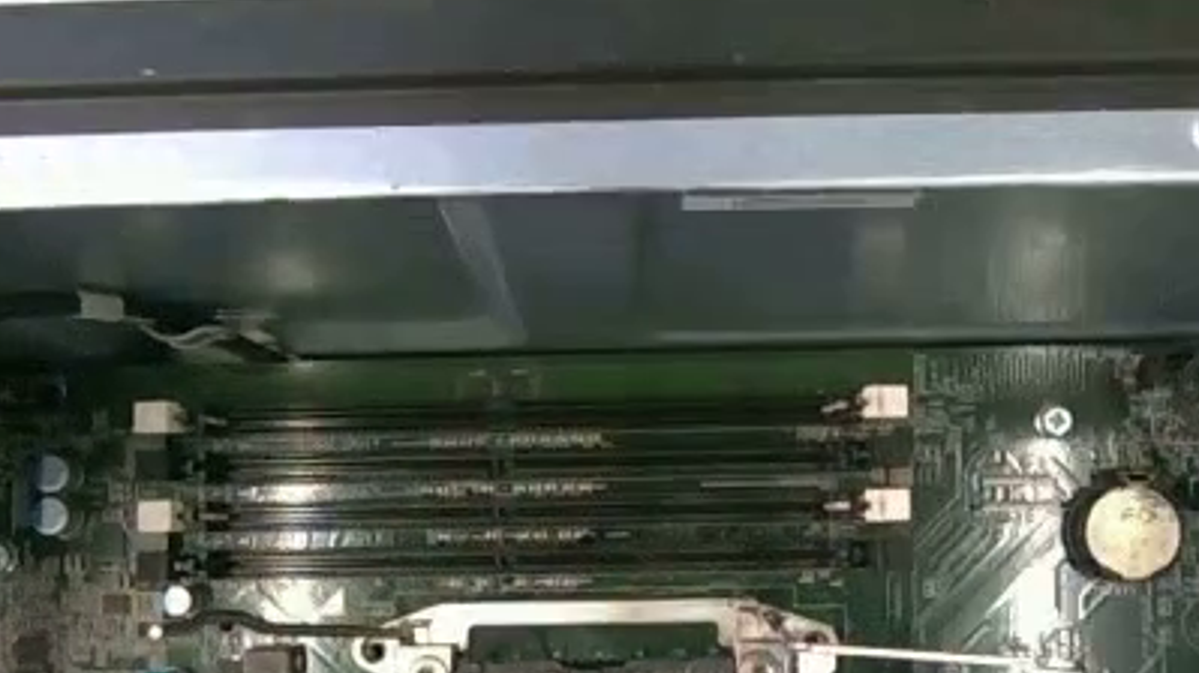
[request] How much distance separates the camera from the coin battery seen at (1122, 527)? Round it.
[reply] 25 centimeters
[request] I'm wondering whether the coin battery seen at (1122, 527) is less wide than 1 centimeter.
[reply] nope
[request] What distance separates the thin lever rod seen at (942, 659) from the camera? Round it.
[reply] 25 centimeters
